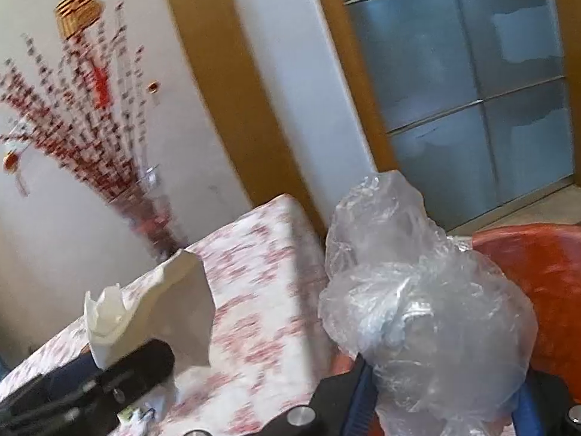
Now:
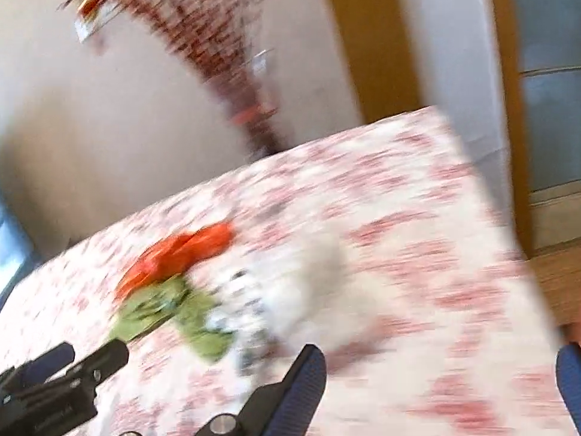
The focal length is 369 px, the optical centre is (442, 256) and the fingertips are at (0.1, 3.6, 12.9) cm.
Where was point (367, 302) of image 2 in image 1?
[208, 366]
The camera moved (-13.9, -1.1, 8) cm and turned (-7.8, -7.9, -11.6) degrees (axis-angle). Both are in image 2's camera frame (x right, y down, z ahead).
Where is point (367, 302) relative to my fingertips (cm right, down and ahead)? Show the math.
Same point in image 1: (208, 366)
Lens distortion: too large to triangulate
Depth by eye ≈ 22.9 cm
Right of the camera ≈ -4.8 cm
Down from the camera ≈ 2.9 cm
Offset = (right, down, depth) − fingertips = (-4.8, 2.9, 22.9) − (0.1, 3.6, 12.9) = (-4.9, -0.7, 10.0) cm
Would the fingertips close on that exact spot? no
